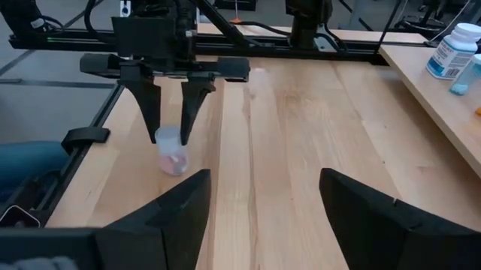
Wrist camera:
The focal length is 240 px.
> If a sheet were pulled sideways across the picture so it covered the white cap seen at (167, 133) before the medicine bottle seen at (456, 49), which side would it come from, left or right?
left
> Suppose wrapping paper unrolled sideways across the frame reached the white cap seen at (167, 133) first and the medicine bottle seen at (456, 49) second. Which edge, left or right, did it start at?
left
